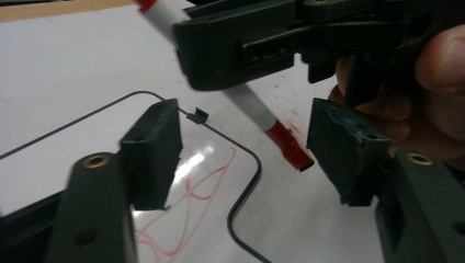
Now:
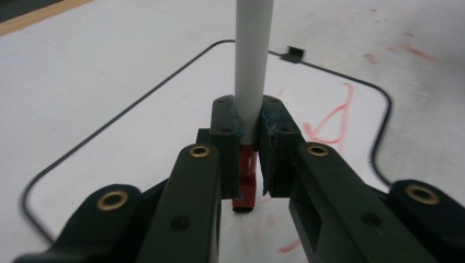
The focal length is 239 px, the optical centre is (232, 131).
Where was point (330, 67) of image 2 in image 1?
[227, 131]
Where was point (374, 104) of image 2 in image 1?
[247, 169]
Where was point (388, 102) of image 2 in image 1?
[259, 168]
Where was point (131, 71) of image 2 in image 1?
[42, 106]
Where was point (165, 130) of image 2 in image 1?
[58, 172]
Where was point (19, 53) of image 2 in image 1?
out of view
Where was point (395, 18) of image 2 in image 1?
[289, 96]
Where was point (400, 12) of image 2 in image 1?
[295, 92]
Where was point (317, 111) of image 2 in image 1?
[201, 169]
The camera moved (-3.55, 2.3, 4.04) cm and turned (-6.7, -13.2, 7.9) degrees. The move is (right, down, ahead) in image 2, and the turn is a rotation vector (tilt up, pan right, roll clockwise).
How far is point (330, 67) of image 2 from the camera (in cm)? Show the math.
Match in image 1: (227, 131)
Lens distortion: small
Without the rotation = (227, 131) rotated by (6.7, 13.2, -7.9) degrees = (281, 99)
Parallax in x = 281 − 330 = -49 px
Pixels from centre = 281 − 232 = 49 px
Depth = (focal length × move right − pixels from centre × move ahead) / parallax = (239 × (-3.55) − 49 × 4.04) / (-49) = (-848.45 − 197.96) / (-49) = -1046.41 / (-49) = 21.4 cm
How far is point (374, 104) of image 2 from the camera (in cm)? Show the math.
Match in image 1: (247, 169)
Lens distortion: small
Without the rotation = (247, 169) rotated by (6.7, 13.2, -7.9) degrees = (307, 135)
Parallax in x = 307 − 374 = -67 px
Pixels from centre = 307 − 232 = 75 px
Depth = (focal length × move right − pixels from centre × move ahead) / parallax = (239 × (-3.55) − 75 × 4.04) / (-67) = (-848.45 − 303) / (-67) = -1151.45 / (-67) = 17.2 cm
